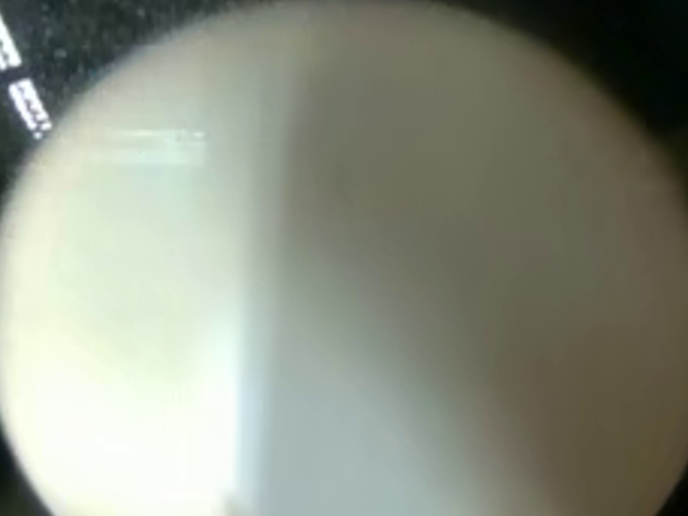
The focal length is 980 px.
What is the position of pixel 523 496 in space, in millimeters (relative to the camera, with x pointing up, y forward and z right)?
(-20, 82, 15)

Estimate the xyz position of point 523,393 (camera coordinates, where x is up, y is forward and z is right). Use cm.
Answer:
(-1.1, 8.0, 1.5)

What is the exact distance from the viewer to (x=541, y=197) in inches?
3.01

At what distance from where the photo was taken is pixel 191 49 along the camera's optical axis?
0.07 meters

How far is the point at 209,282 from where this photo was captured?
3.06 inches

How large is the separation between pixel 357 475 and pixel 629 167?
0.110 feet

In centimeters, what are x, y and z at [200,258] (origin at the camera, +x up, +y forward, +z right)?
(0.0, 7.7, -1.1)

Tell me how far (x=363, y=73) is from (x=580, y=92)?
0.02 m

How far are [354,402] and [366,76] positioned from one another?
0.03 metres

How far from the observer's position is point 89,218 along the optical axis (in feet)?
0.25

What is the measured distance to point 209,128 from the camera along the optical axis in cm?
7.5

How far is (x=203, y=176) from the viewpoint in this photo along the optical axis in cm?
7.6

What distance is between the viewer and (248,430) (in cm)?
8.1

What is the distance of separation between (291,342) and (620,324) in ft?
0.09

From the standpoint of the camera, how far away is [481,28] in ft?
0.24

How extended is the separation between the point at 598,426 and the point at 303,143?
34 mm

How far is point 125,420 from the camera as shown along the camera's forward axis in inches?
3.18

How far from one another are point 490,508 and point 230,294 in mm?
29
